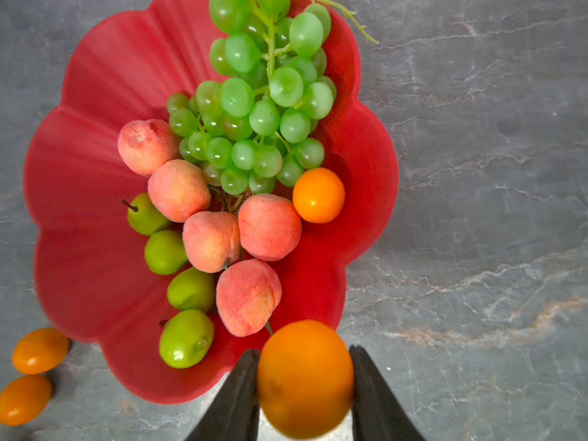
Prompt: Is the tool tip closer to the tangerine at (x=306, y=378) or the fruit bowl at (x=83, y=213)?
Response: tangerine

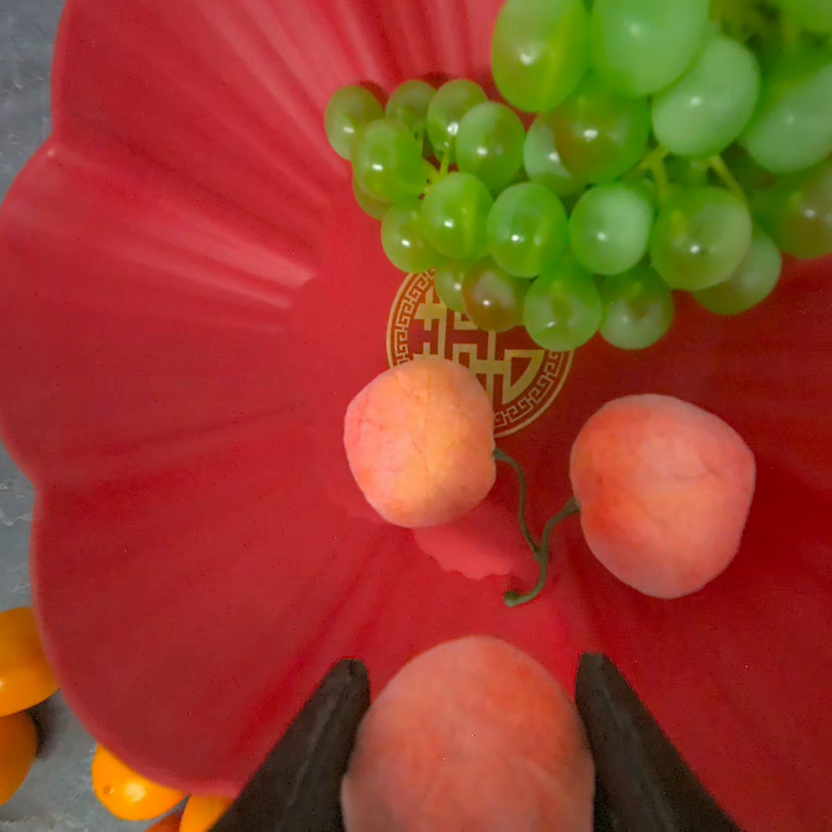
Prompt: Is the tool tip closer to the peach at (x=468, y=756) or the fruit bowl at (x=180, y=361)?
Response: peach

